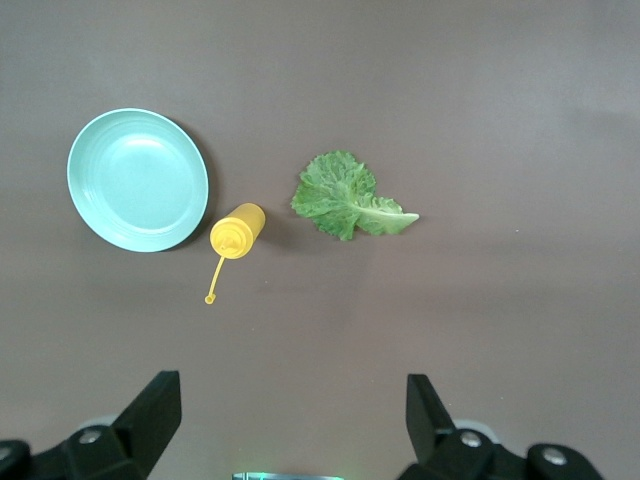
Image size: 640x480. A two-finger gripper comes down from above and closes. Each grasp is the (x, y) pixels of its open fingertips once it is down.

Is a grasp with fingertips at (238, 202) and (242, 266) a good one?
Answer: Yes

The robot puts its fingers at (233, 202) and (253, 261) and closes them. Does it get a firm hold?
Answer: Yes

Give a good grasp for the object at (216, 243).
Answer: [[214, 213], [255, 255]]

